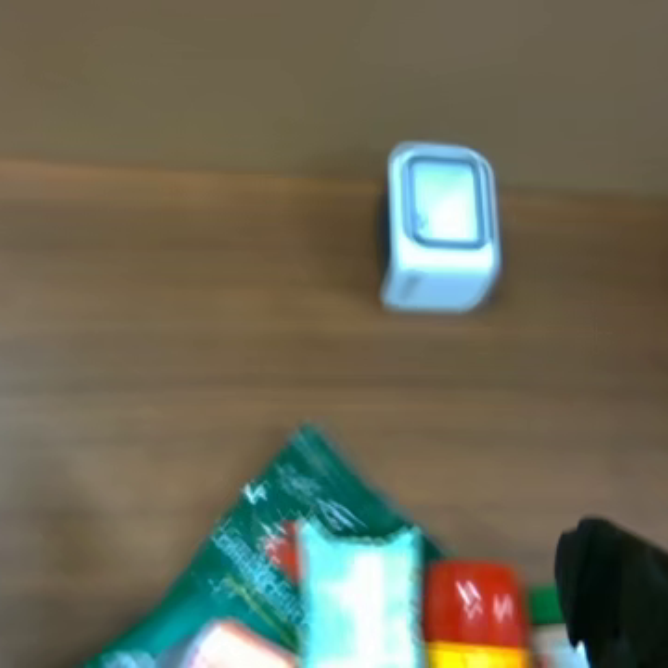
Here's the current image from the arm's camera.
[request] Tapping the green package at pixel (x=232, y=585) on its right edge sends it which way, away from the centre or toward the centre of the image?
[reply] away from the centre
[request] If the image were cropped to keep only x >= width / 2, would the green package be cut out?
[reply] yes
[request] Picture a shutter sliding down over the image from the top. Which gets covered first: the green package or the white barcode scanner?
[reply] the white barcode scanner
[request] If the white barcode scanner were nudged toward the picture's centre line, which way would it travel, right or left?
[reply] left
